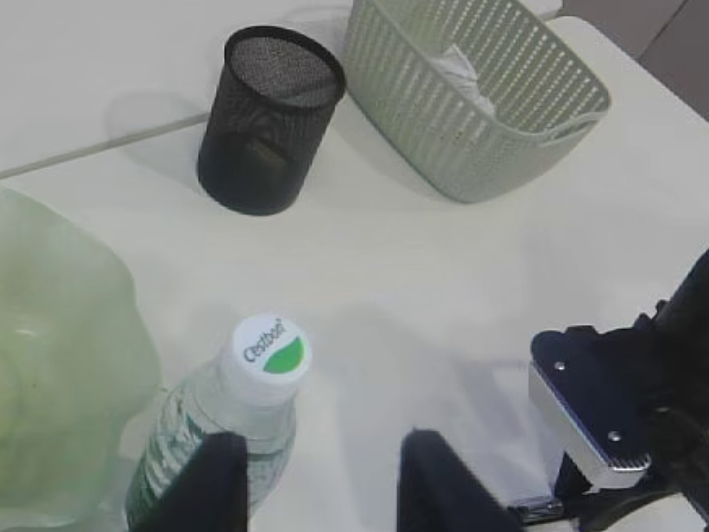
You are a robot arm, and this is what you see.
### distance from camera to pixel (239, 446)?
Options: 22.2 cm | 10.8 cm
10.8 cm

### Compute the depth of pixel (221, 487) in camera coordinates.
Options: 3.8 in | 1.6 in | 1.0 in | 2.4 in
3.8 in

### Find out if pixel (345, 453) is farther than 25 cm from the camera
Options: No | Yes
Yes

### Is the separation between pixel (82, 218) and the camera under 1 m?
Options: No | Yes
Yes

